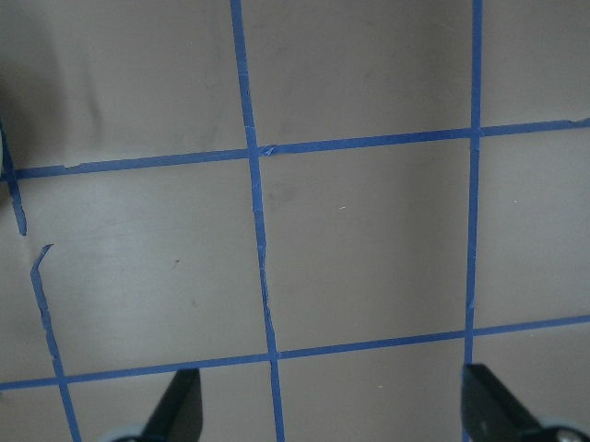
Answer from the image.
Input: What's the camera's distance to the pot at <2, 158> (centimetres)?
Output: 42.3 cm
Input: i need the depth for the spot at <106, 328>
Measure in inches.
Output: 19.1 in
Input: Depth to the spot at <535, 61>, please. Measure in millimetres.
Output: 444 mm
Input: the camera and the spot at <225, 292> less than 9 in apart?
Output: no
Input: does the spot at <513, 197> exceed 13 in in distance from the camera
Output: yes
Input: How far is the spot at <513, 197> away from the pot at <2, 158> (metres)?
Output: 0.541 m
